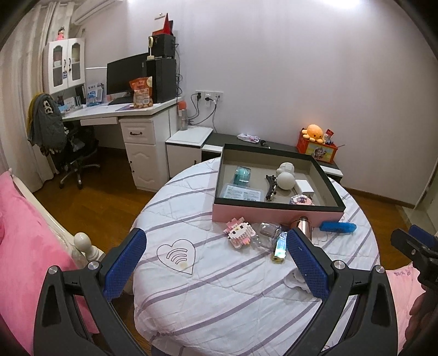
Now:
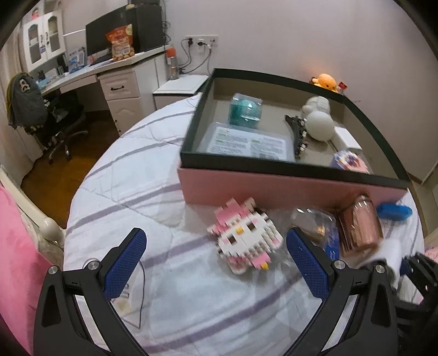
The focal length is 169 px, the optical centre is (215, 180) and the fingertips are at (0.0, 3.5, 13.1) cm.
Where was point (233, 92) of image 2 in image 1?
[235, 159]
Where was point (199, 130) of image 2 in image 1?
[219, 186]
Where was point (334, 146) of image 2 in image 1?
[296, 191]
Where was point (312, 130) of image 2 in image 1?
[280, 184]
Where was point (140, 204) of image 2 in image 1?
[189, 220]
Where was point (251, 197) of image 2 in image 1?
[242, 216]
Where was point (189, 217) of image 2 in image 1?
[214, 226]
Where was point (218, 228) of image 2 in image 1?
[228, 230]
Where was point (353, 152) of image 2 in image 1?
[305, 194]
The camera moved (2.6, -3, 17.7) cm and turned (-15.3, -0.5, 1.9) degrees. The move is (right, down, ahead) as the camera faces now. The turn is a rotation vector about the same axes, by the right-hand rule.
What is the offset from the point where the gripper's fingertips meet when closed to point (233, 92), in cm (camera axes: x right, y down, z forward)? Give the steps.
Same point in image 1: (235, 159)
Lens distortion: too large to triangulate
Depth ≈ 27.7 cm
Right of the camera ≈ 3.3 cm
Down from the camera ≈ -16.1 cm
From the fingertips = (right, down, depth) - fingertips = (3.3, -16.1, 27.7) - (0.0, 3.5, 13.1) = (3.3, -19.6, 14.6) cm
Is that point where the fingertips would close? no
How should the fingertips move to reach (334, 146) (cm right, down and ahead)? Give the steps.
Same point in image 1: (296, 191)
Lens distortion: too large to triangulate
Depth ≈ 20.6 cm
Right of the camera ≈ 18.2 cm
Down from the camera ≈ -5.2 cm
From the fingertips = (right, down, depth) - fingertips = (18.2, -5.2, 20.6) - (0.0, 3.5, 13.1) = (18.2, -8.7, 7.5) cm
Is that point where the fingertips would close? no
